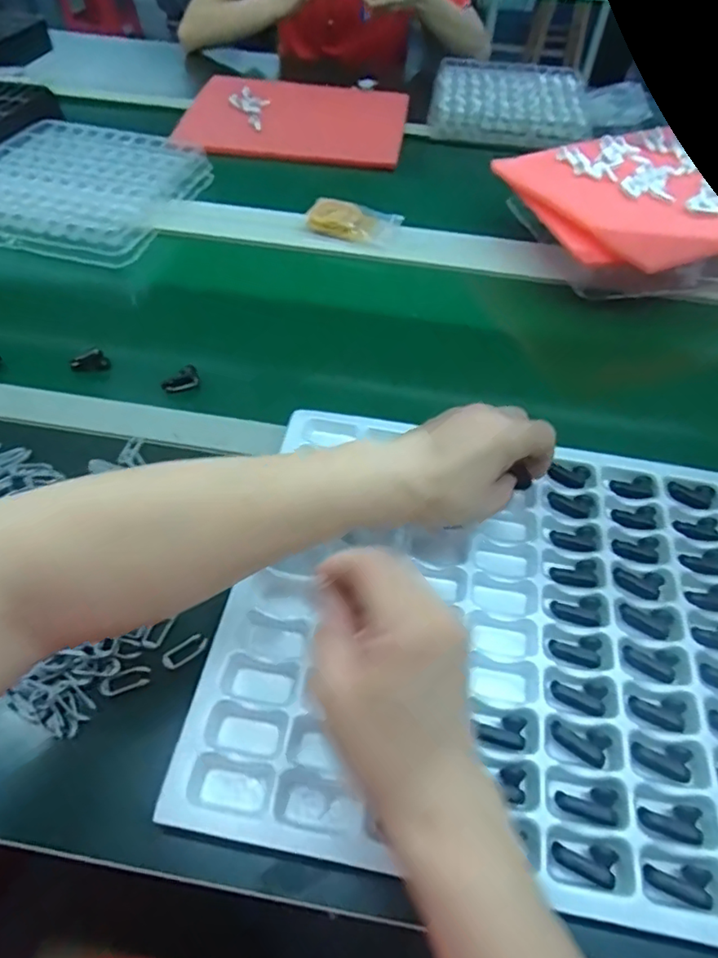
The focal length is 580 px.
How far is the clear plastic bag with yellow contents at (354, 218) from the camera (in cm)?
74.2
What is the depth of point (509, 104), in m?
0.966
